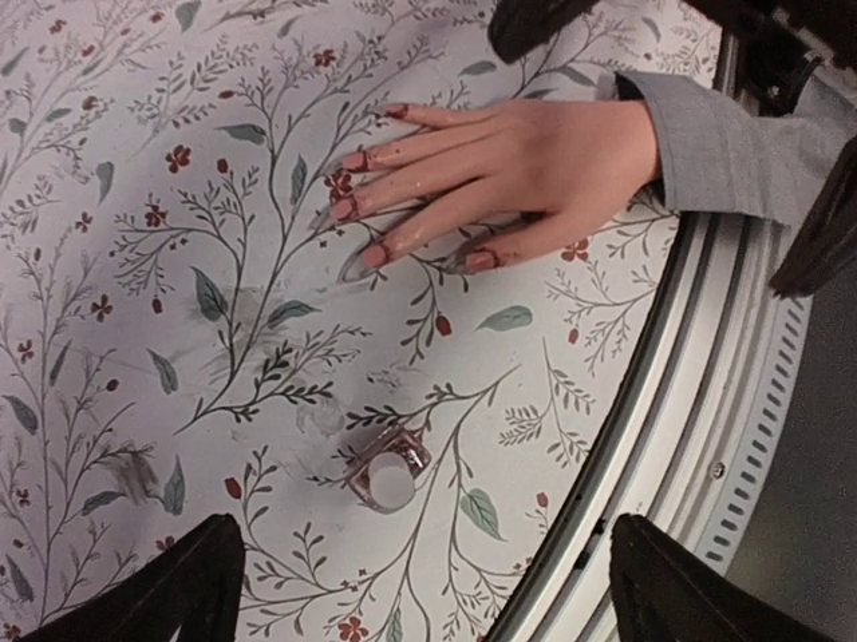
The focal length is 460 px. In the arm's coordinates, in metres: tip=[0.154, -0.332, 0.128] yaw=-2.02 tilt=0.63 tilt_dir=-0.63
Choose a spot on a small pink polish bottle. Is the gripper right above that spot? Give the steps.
Small pink polish bottle: at (386, 468)
Where the gripper would land: (404, 493)
Offset right in the picture ~ -0.007 m
Offset up in the picture ~ 0.009 m
Picture right, in the arm's axes = (cos(yaw), sin(yaw)) = (cos(-2.02), sin(-2.02)) = (-0.434, -0.901)
Picture up, in the arm's axes = (-sin(yaw), cos(yaw)) = (0.901, -0.434)
Move = offset right * picture right + offset up * picture up = -0.007 * (-0.434, -0.901) + 0.009 * (0.901, -0.434) = (0.011, 0.002) m
Goal = tip + move = (0.154, -0.332) + (0.011, 0.002) = (0.165, -0.330) m
Length of the move = sqrt(0.011**2 + 0.002**2) = 0.011 m
Lined up (within 0.02 m)? 0.011 < 0.02, so yes
